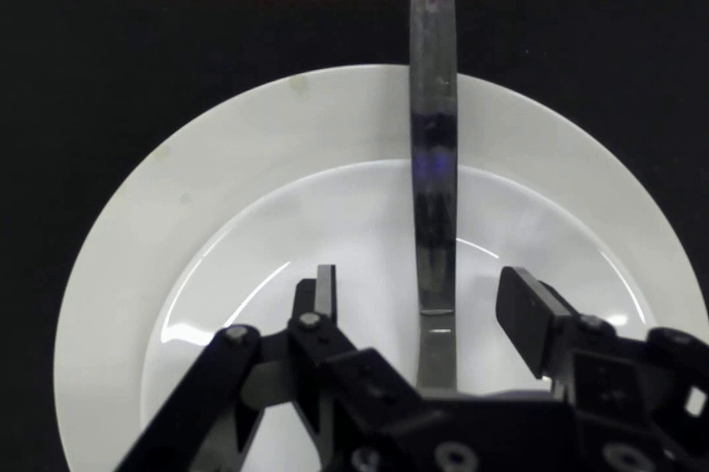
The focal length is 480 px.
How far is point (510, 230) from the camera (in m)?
0.170
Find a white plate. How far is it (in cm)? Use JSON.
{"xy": [107, 289], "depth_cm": 17.9}
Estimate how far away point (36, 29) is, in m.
0.183
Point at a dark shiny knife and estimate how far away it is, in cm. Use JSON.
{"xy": [434, 196], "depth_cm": 15.6}
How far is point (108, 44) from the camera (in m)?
0.183
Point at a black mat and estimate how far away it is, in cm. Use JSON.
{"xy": [3, 196], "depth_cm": 19.6}
